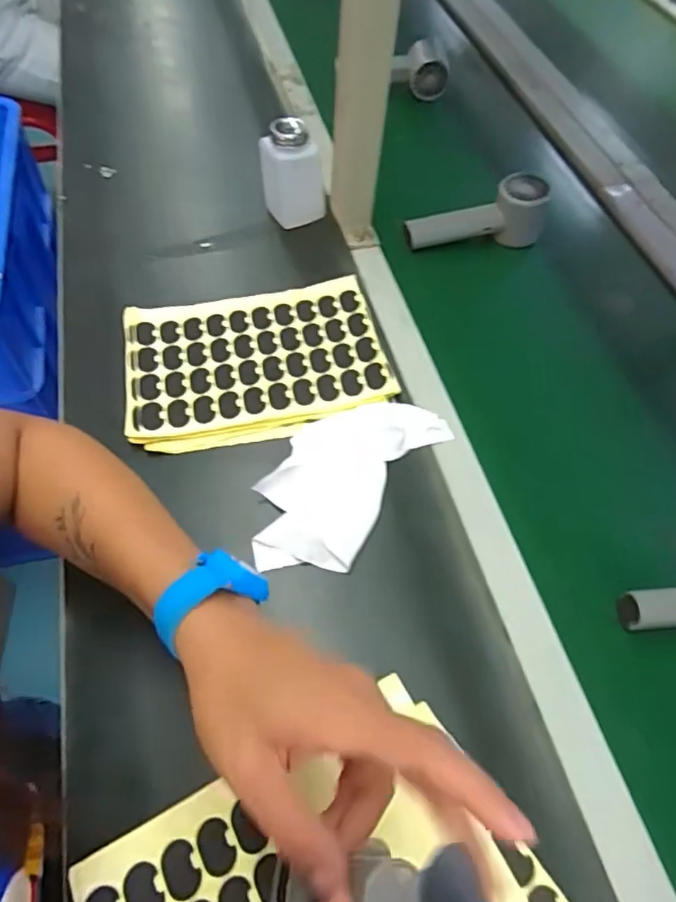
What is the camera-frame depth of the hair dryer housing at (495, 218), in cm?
60.0
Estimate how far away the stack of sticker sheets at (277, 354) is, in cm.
50.6
